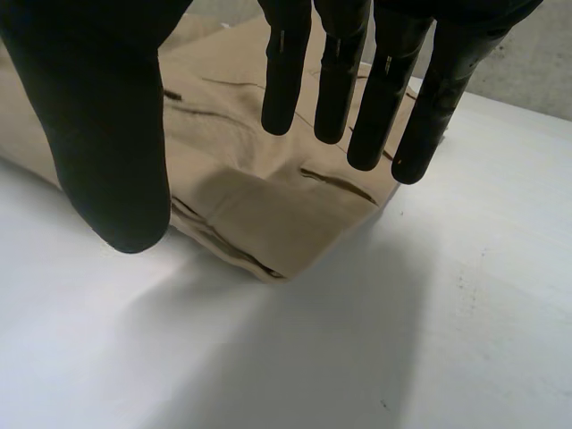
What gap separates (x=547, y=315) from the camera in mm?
165

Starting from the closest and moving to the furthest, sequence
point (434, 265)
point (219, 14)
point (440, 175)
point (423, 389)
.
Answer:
point (423, 389)
point (434, 265)
point (440, 175)
point (219, 14)

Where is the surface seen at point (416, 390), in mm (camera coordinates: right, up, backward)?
(48, -64, -126)

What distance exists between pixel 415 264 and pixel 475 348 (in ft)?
0.155

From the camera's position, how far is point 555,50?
1.770 ft

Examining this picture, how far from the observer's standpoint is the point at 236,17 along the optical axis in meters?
0.799

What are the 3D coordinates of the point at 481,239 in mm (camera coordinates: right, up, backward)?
(117, -16, -206)

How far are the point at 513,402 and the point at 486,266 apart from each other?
75 mm

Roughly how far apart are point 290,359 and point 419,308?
0.211ft

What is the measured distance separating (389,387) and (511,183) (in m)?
0.233

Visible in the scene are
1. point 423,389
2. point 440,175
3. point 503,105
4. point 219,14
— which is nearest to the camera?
point 423,389

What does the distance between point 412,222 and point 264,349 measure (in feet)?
0.399

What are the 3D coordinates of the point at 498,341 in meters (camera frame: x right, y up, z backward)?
(0.091, -0.055, -0.148)

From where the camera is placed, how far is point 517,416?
4.87 inches

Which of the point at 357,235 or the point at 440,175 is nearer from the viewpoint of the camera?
the point at 357,235

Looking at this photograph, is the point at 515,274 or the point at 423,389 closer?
the point at 423,389

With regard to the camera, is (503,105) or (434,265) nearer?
(434,265)

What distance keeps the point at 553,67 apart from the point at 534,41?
50 mm

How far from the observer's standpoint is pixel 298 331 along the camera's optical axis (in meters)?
0.141

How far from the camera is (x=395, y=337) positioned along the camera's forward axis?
143mm

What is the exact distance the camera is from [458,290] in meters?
0.169

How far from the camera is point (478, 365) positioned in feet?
0.453

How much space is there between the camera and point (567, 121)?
55.2cm
